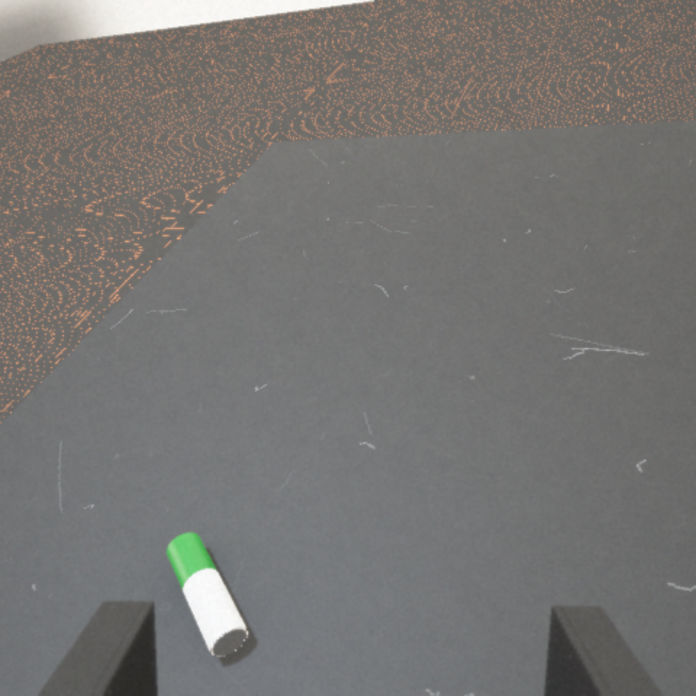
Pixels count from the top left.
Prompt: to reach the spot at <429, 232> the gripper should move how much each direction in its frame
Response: Looks like 5.7 cm right, 7.9 cm up and 34.2 cm forward.

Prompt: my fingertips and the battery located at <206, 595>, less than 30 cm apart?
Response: yep

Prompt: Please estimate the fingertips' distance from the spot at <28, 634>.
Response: 20.1 cm in a straight line.

